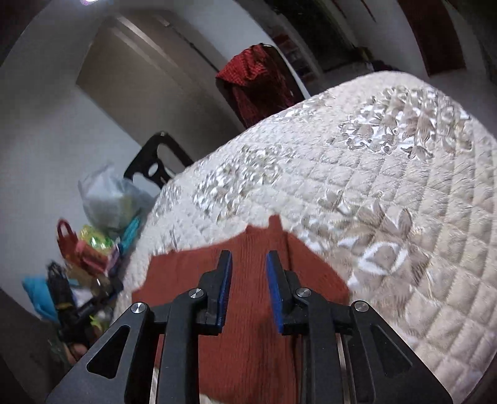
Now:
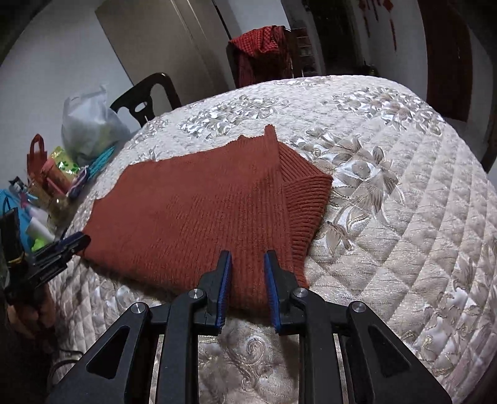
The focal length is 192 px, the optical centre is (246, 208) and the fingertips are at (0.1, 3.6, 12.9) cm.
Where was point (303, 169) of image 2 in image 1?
[316, 273]
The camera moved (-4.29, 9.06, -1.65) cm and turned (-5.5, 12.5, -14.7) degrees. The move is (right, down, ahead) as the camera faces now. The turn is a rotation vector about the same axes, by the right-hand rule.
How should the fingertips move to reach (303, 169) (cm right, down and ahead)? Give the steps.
In image 1: (316, 273)
Lens distortion: too large to triangulate
Depth by eye: about 16.7 cm
Right of the camera: about 5.2 cm
Down from the camera: about -3.6 cm
Offset = (right, down, depth) - fingertips = (5.2, -3.6, 16.7) - (0.1, 3.6, 12.9) = (5.1, -7.2, 3.8) cm
Between the fingers? no
